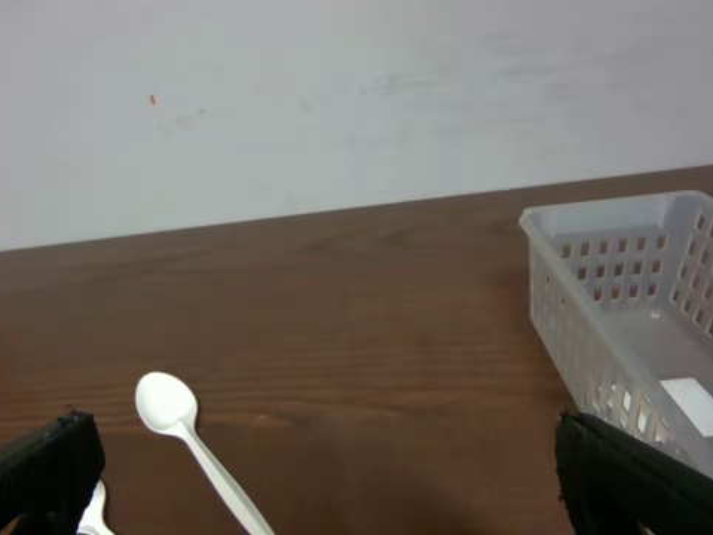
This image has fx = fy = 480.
### Is it more than 21 cm in a straight line from the gripper's fingertips to the white spoon at [165, 401]? Yes or no?
yes

### If the robot picked up the white basket at [664, 292] and carried it over to the white spoon at [165, 401], would it move up or down in the image?
down

### Taking the white basket at [664, 292] as the fixed target, in which direction, right or left, must the white spoon at [165, 401] travel within the frame?
right

